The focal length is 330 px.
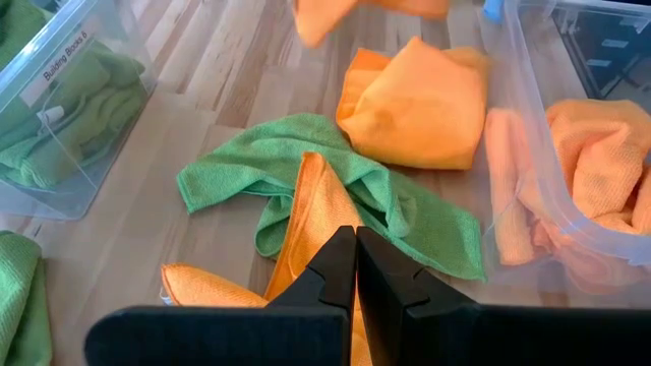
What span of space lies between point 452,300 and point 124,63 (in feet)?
1.346

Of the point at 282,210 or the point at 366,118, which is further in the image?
the point at 366,118

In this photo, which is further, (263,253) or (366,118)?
(366,118)

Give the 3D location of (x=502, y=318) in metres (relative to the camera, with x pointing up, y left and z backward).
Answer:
(-0.014, -0.019, -0.035)

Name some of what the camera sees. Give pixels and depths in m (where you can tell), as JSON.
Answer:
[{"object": "orange towel", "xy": [324, 233]}, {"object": "spread green towel", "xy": [254, 174], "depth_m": 0.319}]

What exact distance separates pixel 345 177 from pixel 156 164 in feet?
0.694

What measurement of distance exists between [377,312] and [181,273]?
22.4 cm

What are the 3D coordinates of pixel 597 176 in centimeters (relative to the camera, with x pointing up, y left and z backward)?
(0.7, -20.4, -24.6)

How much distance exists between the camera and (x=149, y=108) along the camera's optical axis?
15.83 inches

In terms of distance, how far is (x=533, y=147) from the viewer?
0.694 ft

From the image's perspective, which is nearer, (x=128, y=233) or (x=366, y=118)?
(x=128, y=233)

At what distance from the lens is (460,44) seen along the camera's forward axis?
1.646ft

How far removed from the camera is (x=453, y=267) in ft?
0.955

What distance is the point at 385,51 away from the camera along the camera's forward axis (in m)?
0.484

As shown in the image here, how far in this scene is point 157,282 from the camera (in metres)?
0.295

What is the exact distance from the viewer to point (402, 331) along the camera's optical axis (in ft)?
0.199

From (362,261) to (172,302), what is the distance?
242 millimetres

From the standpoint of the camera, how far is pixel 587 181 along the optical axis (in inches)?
9.76
